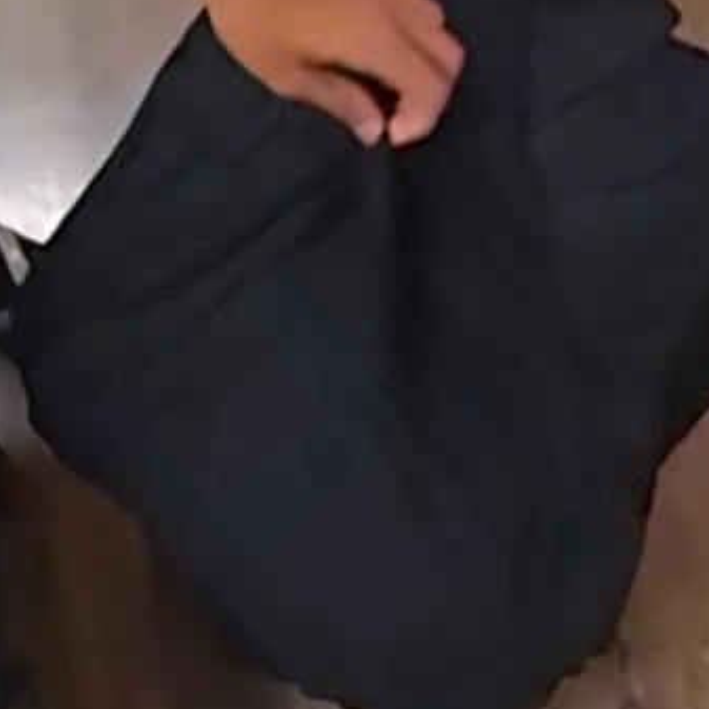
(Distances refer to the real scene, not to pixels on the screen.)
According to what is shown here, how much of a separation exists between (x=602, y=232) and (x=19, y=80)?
818 mm

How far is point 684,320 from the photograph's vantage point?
755 millimetres

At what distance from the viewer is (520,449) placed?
0.743 meters

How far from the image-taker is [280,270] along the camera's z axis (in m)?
0.763

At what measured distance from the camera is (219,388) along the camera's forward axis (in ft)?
2.504

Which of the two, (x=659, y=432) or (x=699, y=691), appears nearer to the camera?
(x=659, y=432)

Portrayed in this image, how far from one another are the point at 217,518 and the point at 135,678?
1.760 feet

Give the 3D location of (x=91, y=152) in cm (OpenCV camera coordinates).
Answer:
(-26.6, -20.4, 137.1)

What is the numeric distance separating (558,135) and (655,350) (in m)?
0.129

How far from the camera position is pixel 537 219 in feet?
2.488

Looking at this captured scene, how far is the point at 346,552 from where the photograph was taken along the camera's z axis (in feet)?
2.434

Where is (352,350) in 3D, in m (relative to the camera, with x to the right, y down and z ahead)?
(-0.001, -0.002, 0.749)

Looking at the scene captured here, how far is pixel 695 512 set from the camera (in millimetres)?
1330

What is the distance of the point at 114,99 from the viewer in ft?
4.579

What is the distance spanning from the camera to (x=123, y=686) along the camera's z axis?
1.239 meters

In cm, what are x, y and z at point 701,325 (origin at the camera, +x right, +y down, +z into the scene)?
(18.8, -1.6, 75.3)

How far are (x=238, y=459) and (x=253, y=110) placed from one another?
19.8cm

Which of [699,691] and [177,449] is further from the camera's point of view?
[699,691]

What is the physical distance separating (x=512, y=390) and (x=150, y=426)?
203mm

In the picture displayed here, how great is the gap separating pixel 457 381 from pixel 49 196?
28.17 inches

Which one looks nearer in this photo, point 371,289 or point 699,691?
point 371,289
